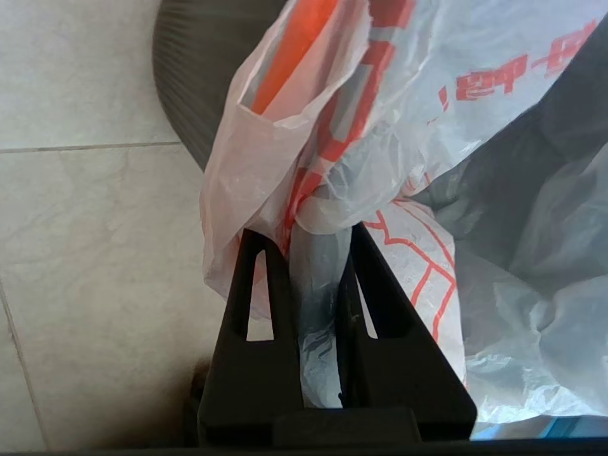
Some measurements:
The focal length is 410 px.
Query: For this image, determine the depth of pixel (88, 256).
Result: 35.8 centimetres
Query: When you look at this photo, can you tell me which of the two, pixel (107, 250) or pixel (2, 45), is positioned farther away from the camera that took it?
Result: Pixel (107, 250)
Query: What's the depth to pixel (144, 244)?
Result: 37.9 centimetres
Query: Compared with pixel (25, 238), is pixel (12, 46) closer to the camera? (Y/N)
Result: Y
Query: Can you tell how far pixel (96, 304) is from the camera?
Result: 38.4 centimetres
